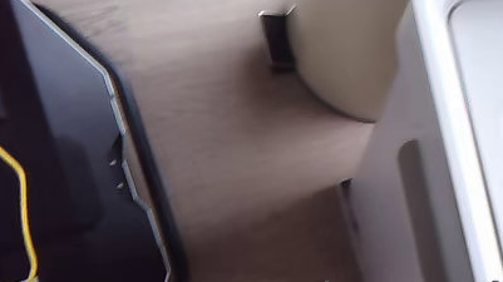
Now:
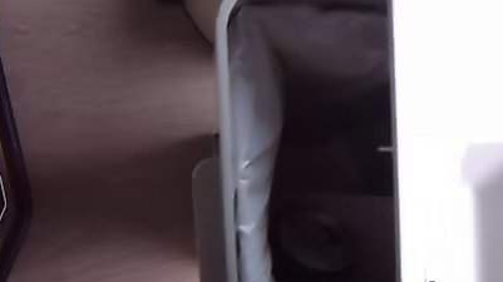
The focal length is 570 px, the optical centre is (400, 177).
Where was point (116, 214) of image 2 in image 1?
[261, 272]
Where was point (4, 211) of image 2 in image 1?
[167, 278]
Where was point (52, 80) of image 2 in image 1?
[193, 157]
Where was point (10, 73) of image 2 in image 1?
[158, 156]
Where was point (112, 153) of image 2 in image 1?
[251, 215]
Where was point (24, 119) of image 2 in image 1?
[174, 195]
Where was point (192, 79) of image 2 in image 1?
[311, 136]
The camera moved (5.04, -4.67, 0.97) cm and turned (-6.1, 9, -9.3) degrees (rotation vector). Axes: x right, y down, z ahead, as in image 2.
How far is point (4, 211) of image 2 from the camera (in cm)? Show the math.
In image 1: (167, 278)
Lens distortion: small
Corrected for the turn = (167, 278) rotated by (6.1, -9, 9.3) degrees = (48, 173)
Shift in x = 48 - 4 = 44 px
Pixels from centre = 48 - 400 = -352 px
Depth = (focal length * move right - pixels from centre * move ahead) / shift = (570 * 5.04 - (-352) * 0.97) / 44 = (2872.8 - (-341.44)) / 44 = 3214.24 / 44 = 73.1 cm
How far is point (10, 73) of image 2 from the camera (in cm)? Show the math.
In image 1: (158, 156)
Lens distortion: small
Corrected for the turn = (158, 156) rotated by (6.1, -9, 9.3) degrees = (52, 40)
Shift in x = 52 - 10 = 42 px
Pixels from centre = 52 - 400 = -348 px
Depth = (focal length * move right - pixels from centre * move ahead) / shift = (570 * 5.04 - (-348) * 0.97) / 42 = (2872.8 - (-337.56)) / 42 = 3210.36 / 42 = 76.4 cm
